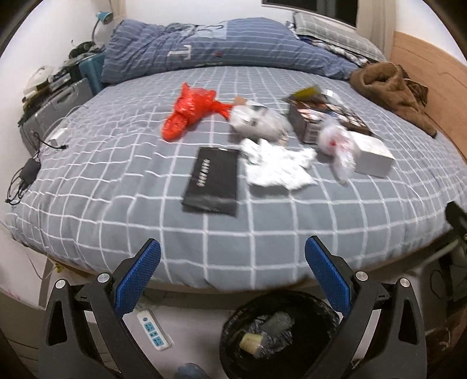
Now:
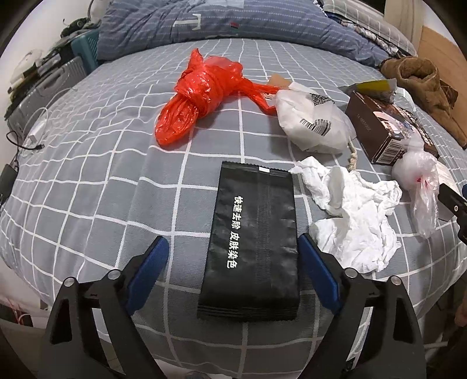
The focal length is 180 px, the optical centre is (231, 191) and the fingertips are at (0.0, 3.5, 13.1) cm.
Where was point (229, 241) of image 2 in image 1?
[199, 176]
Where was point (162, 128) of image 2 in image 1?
[166, 130]
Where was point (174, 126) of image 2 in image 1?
[173, 128]
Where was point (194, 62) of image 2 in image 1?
[184, 91]
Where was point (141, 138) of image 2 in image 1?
[152, 137]
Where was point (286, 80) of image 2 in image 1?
[245, 99]
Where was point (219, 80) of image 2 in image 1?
[199, 103]
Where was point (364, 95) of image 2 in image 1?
[298, 101]
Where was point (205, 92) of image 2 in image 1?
[191, 110]
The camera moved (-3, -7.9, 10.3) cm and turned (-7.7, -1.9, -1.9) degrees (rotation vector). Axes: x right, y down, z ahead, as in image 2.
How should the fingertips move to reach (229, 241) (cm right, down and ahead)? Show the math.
Same point in image 1: (199, 176)
Lens distortion: small
Without the rotation = (199, 176) rotated by (7.7, 1.9, 1.9) degrees = (205, 150)
Disparity in y = 150 − 241 = -91 px
Pixels from centre = 150 − 191 = -41 px
Depth = (focal length × move down − pixels from centre × move ahead) ÷ disparity = (180 × (-7.9) − (-41) × 10.3) ÷ (-91) = (-1422 − (-422.3)) ÷ (-91) = -999.7 ÷ (-91) = 11.0 cm
Right of the camera ≈ -0.2 cm
Down from the camera ≈ 3.2 cm
From the fingertips = (right, down, depth) − fingertips = (-0.2, 3.2, 11.0) − (0.0, 3.5, 13.1) = (-0.2, -0.3, -2.1) cm
Would the fingertips close on that exact spot? yes
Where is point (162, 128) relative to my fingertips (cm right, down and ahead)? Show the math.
Same point in image 1: (166, 130)
Lens distortion: too large to triangulate
Depth by eye ≈ 14.8 cm
Right of the camera ≈ -6.3 cm
Down from the camera ≈ -5.8 cm
From the fingertips = (right, down, depth) − fingertips = (-6.3, -5.8, 14.8) − (0.0, 3.5, 13.1) = (-6.3, -9.3, 1.7) cm
Would the fingertips close on that exact spot? no
